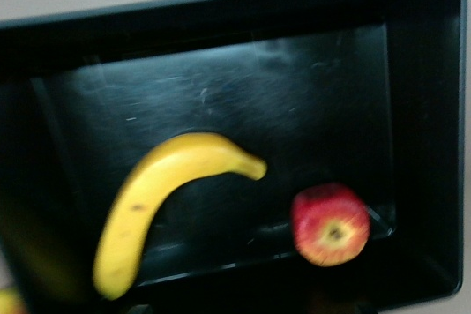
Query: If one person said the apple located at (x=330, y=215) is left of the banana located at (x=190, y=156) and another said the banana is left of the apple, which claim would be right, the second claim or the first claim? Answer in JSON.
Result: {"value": "the second claim"}
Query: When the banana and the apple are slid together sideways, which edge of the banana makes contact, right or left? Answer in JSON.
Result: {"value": "right"}
